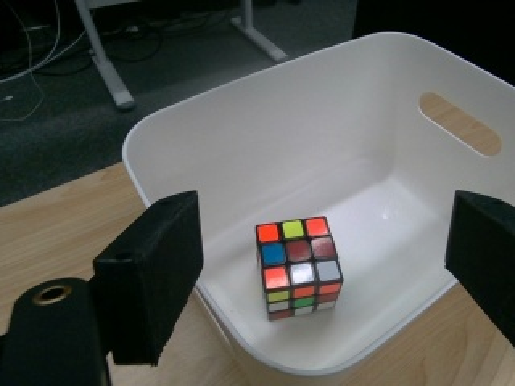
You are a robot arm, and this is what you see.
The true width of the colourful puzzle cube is 0.054 m.
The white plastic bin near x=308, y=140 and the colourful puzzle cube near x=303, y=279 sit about 0.139 m from each other.
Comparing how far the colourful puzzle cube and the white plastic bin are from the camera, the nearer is the colourful puzzle cube.
